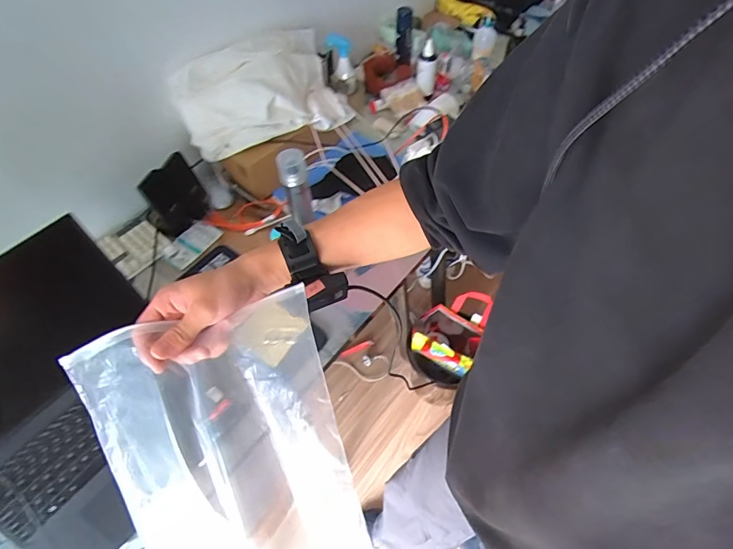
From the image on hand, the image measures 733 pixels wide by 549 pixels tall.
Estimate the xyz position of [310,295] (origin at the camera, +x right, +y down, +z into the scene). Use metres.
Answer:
(-0.060, 0.023, 0.462)

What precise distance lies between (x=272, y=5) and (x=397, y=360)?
1198 mm

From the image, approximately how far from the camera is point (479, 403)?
0.469 metres

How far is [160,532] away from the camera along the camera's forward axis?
0.502 m

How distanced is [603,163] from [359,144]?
3.059ft

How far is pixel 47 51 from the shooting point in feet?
2.481

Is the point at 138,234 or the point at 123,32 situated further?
the point at 138,234

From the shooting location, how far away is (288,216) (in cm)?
108.1

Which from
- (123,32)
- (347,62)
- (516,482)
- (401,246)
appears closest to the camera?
(516,482)

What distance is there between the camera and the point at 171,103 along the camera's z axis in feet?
3.497

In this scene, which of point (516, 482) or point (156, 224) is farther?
point (156, 224)

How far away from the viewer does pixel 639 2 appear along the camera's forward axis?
0.228 m

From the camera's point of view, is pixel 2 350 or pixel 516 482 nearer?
pixel 516 482

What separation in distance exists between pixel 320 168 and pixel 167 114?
0.419m

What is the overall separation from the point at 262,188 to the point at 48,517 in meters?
0.751

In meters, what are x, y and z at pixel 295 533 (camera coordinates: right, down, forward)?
(-0.211, 0.770, 1.276)

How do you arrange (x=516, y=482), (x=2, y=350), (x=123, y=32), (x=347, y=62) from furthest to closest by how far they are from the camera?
(x=347, y=62) > (x=123, y=32) > (x=2, y=350) > (x=516, y=482)

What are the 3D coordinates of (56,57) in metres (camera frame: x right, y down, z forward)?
(-0.562, -0.394, 0.779)

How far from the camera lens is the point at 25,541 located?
0.624 metres

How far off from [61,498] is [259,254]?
1.779 feet

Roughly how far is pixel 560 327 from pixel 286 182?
25.28 inches

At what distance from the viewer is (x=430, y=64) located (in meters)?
1.227

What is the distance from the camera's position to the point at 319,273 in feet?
1.567
